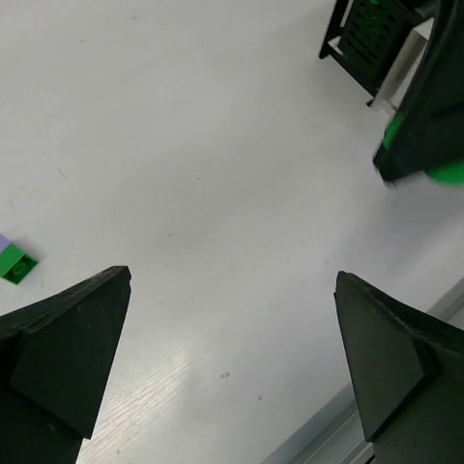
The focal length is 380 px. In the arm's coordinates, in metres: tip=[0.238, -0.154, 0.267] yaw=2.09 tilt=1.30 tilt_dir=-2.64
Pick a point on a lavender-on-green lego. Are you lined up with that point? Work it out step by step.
Lavender-on-green lego: pixel (6, 259)
Spot straight below the gripper: (219, 354)
Offset right in the picture ~ -0.212 m
Offset up in the picture ~ 0.080 m
Picture right, in the arm's axes = (cos(yaw), sin(yaw)) = (cos(2.09), sin(2.09)) = (-0.496, 0.868)
Picture up, in the arm's axes = (-sin(yaw), cos(yaw)) = (-0.868, -0.496)
Move = offset right * picture right + offset up * picture up = -0.212 * (-0.496, 0.868) + 0.080 * (-0.868, -0.496) = (0.036, -0.224) m
Goal = tip + move = (0.238, -0.154) + (0.036, -0.224) = (0.274, -0.378) m
Distance to move = sqrt(0.036**2 + (-0.224)**2) = 0.227 m
Lined up (within 0.02 m)? 0.227 >= 0.02, so no
